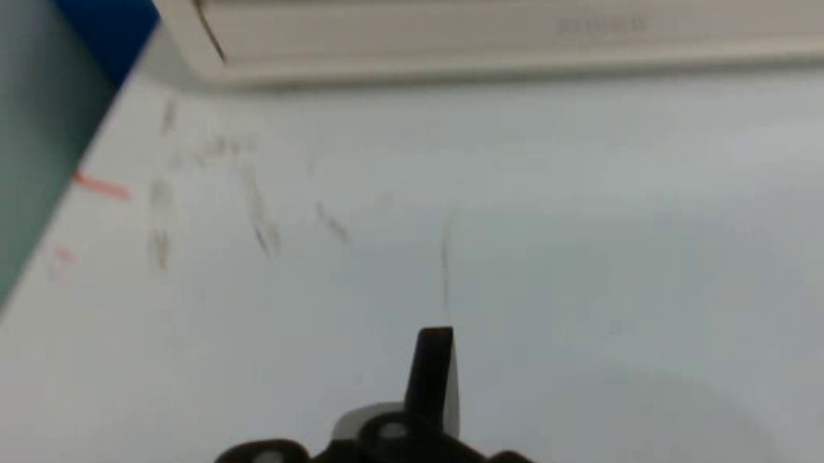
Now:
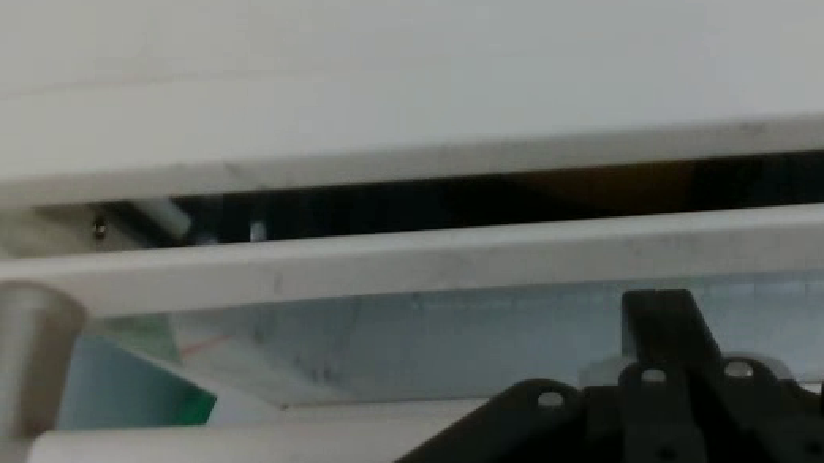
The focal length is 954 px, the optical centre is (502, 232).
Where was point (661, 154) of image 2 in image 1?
out of view
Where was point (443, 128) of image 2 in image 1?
out of view
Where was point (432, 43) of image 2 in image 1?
out of view
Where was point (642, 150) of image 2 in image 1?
out of view
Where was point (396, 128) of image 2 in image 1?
out of view
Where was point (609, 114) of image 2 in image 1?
out of view
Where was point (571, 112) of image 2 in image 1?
out of view
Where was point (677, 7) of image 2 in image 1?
out of view
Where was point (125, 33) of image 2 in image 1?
out of view
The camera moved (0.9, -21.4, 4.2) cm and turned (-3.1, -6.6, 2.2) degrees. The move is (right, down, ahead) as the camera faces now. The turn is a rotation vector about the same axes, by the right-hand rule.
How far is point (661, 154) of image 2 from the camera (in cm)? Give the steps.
Same point in image 1: out of view, so can't triangulate
Depth by eye ≈ 20.8 cm
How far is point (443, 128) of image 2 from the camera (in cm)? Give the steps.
Same point in image 1: out of view, so can't triangulate
Depth by eye ≈ 21.0 cm
